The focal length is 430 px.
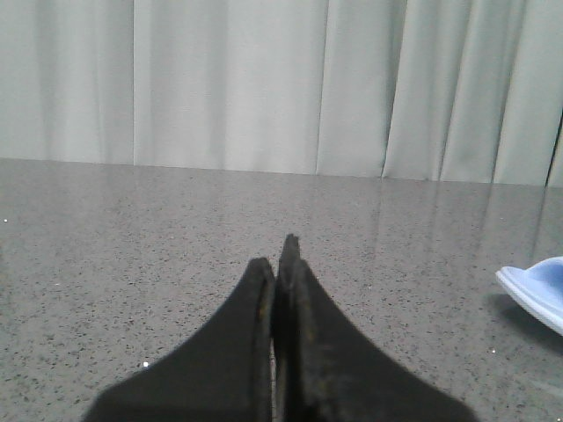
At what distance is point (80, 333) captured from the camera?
0.288 metres

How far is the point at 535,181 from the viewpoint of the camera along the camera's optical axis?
77.1 centimetres

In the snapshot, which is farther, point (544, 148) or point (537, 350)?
point (544, 148)

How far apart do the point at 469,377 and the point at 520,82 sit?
615 mm

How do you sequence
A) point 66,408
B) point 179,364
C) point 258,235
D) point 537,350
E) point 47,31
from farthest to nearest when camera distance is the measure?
point 47,31 → point 258,235 → point 537,350 → point 66,408 → point 179,364

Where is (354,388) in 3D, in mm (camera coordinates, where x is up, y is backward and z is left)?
(-28, -63, -10)

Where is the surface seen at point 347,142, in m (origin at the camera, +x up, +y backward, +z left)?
(0.084, -0.744, -0.113)

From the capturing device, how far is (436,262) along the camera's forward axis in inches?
16.87

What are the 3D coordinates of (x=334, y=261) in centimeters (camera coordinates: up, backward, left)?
(-6.8, -41.6, -5.1)

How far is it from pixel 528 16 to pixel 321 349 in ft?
2.602

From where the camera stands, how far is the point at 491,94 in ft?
2.411

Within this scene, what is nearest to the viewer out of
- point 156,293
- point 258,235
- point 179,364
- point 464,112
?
point 179,364

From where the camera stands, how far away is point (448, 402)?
0.060 metres

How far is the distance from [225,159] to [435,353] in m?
0.530

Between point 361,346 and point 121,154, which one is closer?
point 361,346

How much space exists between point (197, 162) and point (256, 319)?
68.3cm

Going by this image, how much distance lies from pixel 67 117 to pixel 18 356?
0.541 meters

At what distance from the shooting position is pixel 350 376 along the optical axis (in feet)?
0.216

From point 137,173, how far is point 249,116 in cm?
20.5

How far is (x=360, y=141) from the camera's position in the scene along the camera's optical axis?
74.4cm

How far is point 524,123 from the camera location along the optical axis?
29.18 inches

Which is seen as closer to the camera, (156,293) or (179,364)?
(179,364)

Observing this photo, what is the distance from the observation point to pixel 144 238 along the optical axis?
446 mm
